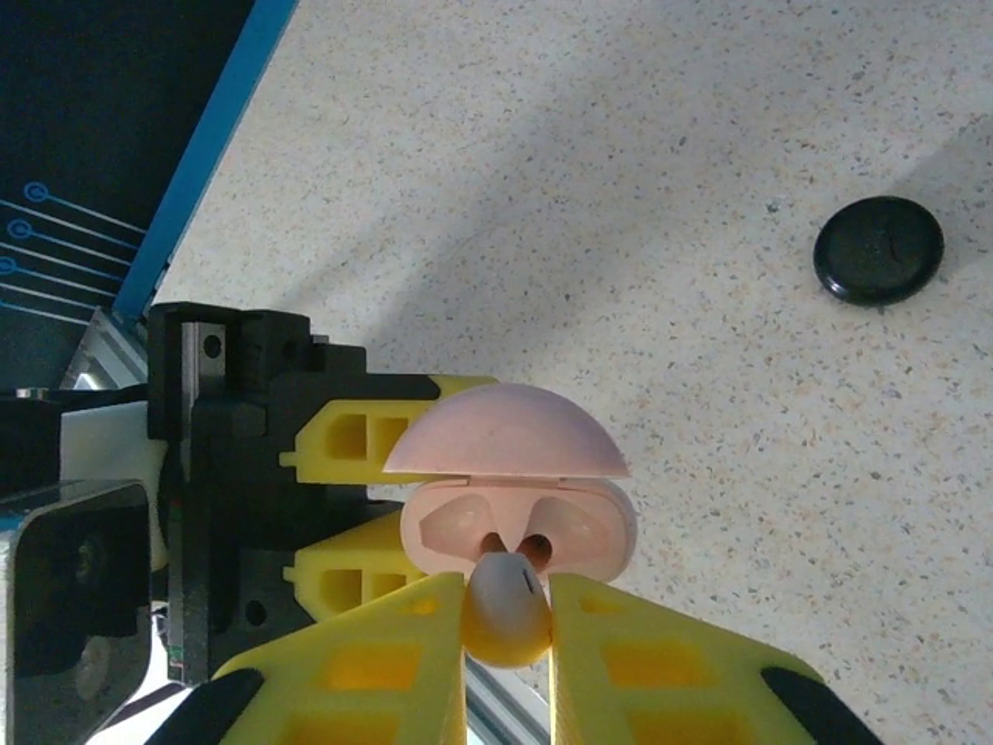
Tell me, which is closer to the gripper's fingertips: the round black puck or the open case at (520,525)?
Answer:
The open case.
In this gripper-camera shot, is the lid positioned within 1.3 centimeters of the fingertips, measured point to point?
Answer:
No.
